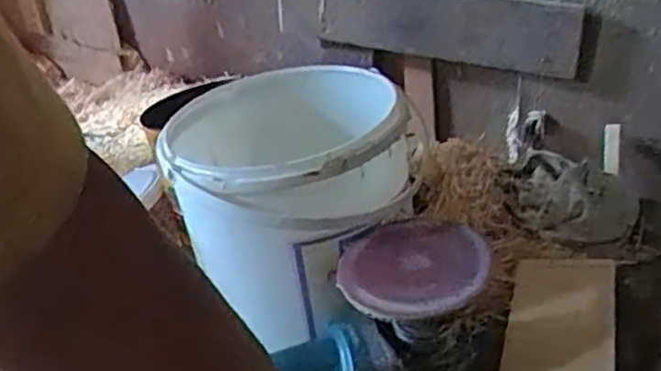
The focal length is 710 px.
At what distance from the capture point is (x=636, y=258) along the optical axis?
60.8cm

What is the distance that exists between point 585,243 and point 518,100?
462 mm

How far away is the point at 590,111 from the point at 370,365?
25.71 inches

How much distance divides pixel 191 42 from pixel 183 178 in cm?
102.1

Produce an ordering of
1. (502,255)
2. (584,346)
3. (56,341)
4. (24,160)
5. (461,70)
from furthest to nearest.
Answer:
1. (461,70)
2. (502,255)
3. (584,346)
4. (56,341)
5. (24,160)

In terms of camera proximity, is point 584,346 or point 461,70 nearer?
point 584,346

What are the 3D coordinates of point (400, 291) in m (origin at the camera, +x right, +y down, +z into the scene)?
(0.042, 0.064, 0.427)

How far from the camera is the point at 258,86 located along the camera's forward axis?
58.8 centimetres

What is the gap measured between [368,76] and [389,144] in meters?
0.103

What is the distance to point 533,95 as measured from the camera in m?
1.001

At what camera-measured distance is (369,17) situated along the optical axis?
3.521ft

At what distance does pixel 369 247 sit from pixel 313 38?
789 mm

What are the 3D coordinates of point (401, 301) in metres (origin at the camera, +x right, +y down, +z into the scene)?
(0.042, 0.068, 0.417)

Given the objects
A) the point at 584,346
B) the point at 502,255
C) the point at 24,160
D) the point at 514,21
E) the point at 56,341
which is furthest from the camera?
the point at 514,21

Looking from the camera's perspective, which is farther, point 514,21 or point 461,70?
point 461,70

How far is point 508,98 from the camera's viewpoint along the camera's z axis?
3.428 feet

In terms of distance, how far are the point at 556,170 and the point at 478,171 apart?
0.252 ft

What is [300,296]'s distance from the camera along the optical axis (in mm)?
495

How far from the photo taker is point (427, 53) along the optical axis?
1047 mm

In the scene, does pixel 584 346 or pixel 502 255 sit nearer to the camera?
pixel 584 346

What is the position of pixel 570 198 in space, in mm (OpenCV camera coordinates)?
(204, 11, 606)

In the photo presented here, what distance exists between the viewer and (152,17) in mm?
1491

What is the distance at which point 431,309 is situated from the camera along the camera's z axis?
408mm
